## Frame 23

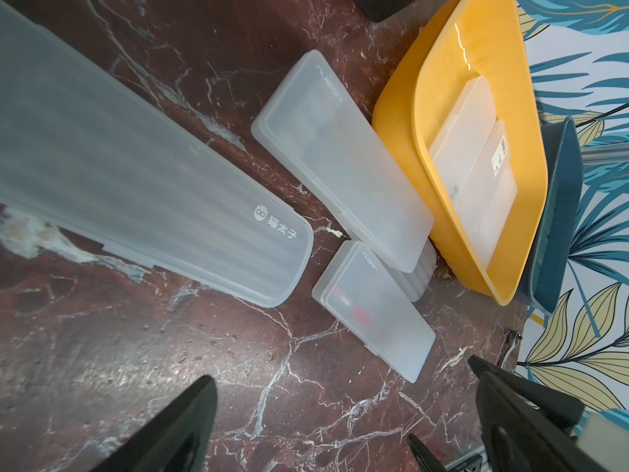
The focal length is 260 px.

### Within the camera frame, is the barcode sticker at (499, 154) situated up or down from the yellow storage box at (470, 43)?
Down.

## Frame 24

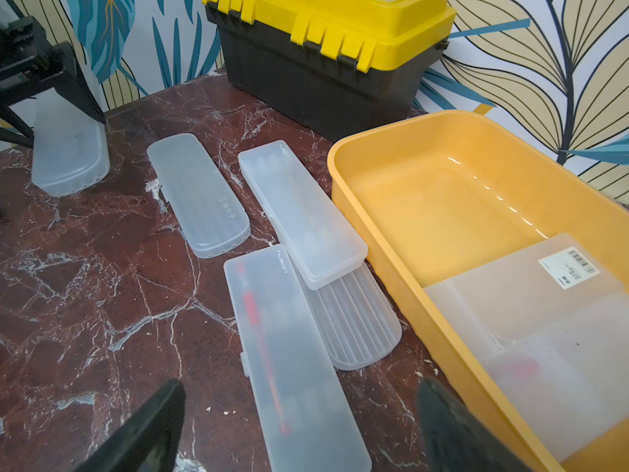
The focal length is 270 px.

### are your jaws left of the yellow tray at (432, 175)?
Yes.

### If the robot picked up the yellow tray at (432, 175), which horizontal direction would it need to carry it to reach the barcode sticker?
Right.

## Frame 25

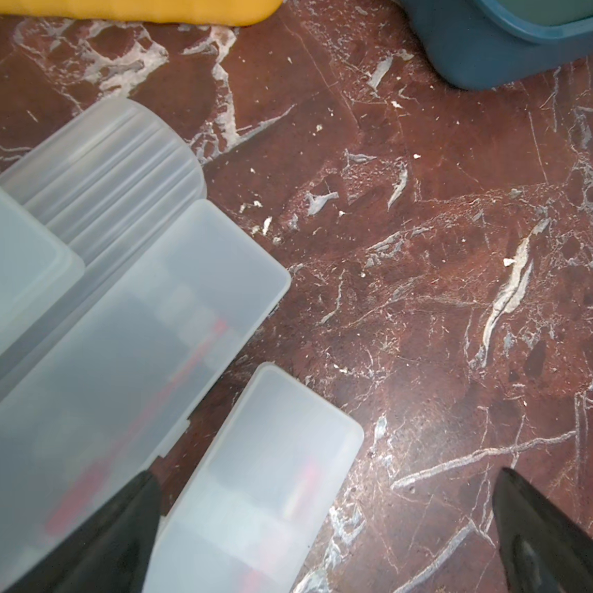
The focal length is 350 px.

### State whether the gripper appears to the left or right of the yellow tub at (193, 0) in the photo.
Right.

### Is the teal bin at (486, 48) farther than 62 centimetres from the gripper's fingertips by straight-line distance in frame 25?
No.

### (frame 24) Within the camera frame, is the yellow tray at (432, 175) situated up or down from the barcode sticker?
Up.

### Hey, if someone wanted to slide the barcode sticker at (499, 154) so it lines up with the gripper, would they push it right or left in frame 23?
Left.

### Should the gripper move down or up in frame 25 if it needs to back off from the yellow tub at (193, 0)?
Down.

